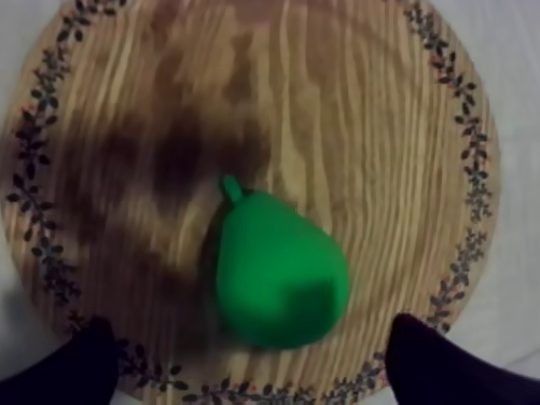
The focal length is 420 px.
i need the depth for the spot at pixel (161, 113)
Answer in centimeters.
about 23.4 centimetres

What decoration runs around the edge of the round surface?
A border of dark leafy sprigs with small reddish dots runs around it.

Checking: how far is the spot at pixel (236, 130) from the wooden board at (368, 129), in centimeters?
about 8.2 centimetres

Depth to the wooden board at (368, 129), please. Answer in centimeters.
about 25.4 centimetres

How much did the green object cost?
Can't tell from the photo.

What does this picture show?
A green pear-shaped object lies on a round wood-grained board with a leafy border, with two dark gripper fingertips at the bottom corners.

I'd like the distance from the camera to the spot at pixel (236, 130). Answer in centimeters.
about 24.1 centimetres

